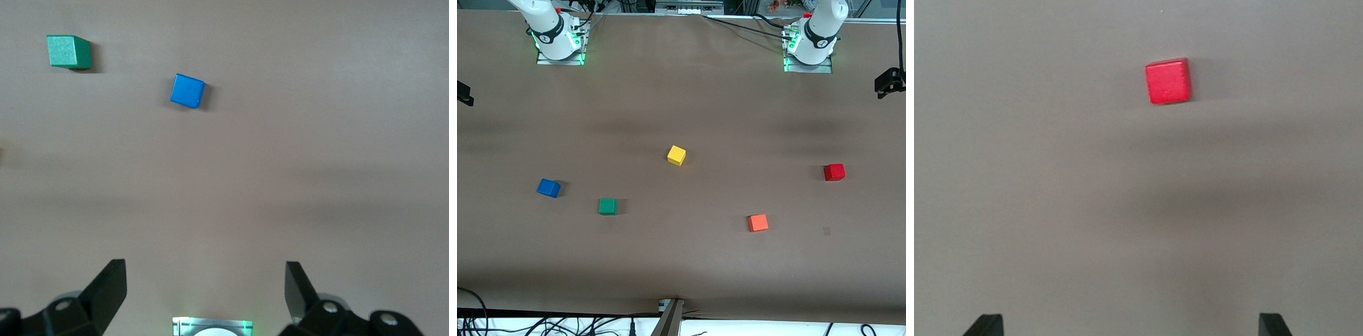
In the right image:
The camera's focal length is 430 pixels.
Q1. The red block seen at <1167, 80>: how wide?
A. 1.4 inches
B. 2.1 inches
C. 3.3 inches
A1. B

